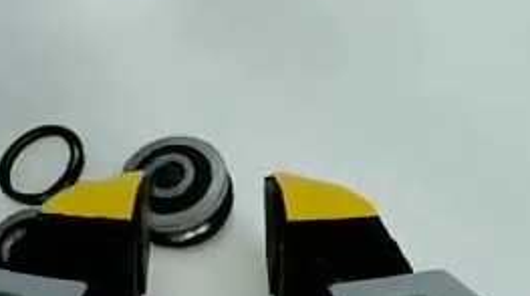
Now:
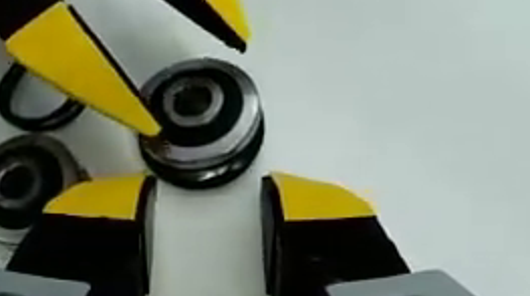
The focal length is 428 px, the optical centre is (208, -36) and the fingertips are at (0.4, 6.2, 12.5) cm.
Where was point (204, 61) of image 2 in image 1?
[178, 138]
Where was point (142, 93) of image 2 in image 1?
[126, 166]
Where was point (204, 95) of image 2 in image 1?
[178, 170]
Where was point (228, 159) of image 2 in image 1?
[201, 222]
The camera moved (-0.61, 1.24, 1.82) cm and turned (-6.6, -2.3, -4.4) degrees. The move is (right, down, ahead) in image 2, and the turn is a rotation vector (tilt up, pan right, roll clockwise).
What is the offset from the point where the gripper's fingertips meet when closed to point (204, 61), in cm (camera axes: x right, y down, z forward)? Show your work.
Match in image 1: (178, 138)
Lens distortion: too large to triangulate
Estimated depth ≈ 14.4 cm
Right of the camera = (x - centre x) * depth / focal length = (204 - 208) * 14.4 / 428 = -0.1 cm
Down from the camera = (y - centre y) * depth / focal length = (61 - (-36)) * 14.4 / 428 = 3.3 cm
Offset = (right, down, depth) - fingertips = (-0.1, 3.3, 14.4) - (0.4, 6.2, 12.5) = (-0.5, -2.9, 1.9) cm
Would the fingertips close on that exact spot? no
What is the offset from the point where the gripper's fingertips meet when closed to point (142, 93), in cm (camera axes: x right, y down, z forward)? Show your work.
Match in image 1: (126, 166)
Lens distortion: too large to triangulate
Estimated depth ≈ 13.8 cm
Right of the camera ≈ -2.2 cm
Down from the camera ≈ 4.3 cm
Offset = (right, down, depth) - fingertips = (-2.2, 4.3, 13.8) - (0.4, 6.2, 12.5) = (-2.6, -1.9, 1.3) cm
Would the fingertips close on that exact spot? no
